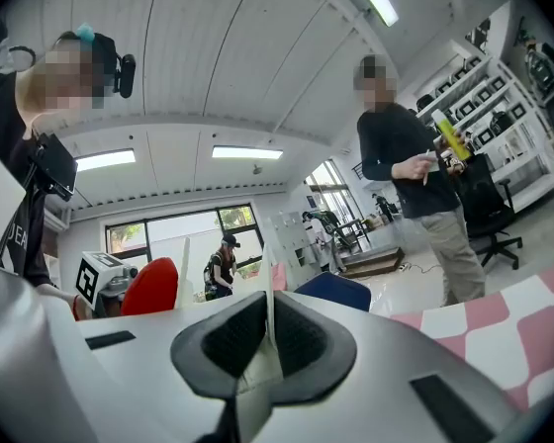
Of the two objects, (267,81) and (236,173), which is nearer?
(267,81)

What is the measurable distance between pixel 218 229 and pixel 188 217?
80.3cm

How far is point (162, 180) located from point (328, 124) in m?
3.52

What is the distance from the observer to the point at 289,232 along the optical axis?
367.2 centimetres

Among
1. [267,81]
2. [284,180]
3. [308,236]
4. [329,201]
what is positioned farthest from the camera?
[329,201]

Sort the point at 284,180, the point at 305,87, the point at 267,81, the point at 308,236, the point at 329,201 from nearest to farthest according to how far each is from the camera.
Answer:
the point at 267,81
the point at 305,87
the point at 308,236
the point at 284,180
the point at 329,201

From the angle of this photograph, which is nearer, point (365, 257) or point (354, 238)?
point (365, 257)

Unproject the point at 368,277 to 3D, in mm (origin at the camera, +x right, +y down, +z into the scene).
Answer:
(1725, 1051, 2510)

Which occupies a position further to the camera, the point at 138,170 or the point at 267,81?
the point at 138,170

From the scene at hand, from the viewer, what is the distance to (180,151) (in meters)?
2.00

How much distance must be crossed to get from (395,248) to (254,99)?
140.50 inches

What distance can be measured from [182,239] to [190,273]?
796mm

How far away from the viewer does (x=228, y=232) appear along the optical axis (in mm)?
3679

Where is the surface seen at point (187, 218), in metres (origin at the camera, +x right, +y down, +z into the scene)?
(-2.171, -0.078, 3.283)

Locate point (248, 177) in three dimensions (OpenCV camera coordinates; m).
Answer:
(-0.702, -1.106, 3.614)

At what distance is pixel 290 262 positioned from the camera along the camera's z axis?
3.41 m

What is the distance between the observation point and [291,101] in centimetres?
193.0

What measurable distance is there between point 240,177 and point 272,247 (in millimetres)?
1917

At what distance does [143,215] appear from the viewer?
261.6 cm

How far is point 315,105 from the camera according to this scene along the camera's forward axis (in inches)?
84.25

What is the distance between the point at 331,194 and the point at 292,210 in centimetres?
254.1

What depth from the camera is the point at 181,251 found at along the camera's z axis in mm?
2993

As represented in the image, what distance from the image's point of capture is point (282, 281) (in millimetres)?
1914
